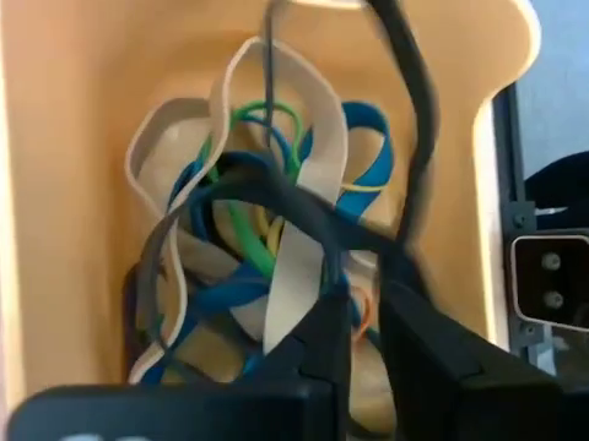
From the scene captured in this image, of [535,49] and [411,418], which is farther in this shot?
[535,49]

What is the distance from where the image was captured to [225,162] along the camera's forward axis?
157mm

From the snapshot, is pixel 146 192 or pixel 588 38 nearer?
pixel 146 192

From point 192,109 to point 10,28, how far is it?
86 mm

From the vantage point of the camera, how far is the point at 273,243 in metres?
0.149

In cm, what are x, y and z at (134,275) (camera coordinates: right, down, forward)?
(-6.3, 2.2, 16.1)

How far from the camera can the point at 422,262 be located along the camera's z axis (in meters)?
0.168

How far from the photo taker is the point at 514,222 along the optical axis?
0.671ft

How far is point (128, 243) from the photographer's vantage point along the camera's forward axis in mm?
163

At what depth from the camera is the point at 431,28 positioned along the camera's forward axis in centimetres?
13.2

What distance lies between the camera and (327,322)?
0.078 m

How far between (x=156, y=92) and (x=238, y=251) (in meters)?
0.074

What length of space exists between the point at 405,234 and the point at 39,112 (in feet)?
0.459

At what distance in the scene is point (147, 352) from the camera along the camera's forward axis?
152mm

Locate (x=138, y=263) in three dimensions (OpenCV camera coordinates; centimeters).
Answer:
(-6.2, 1.7, 16.2)

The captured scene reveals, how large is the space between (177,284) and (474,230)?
110 mm
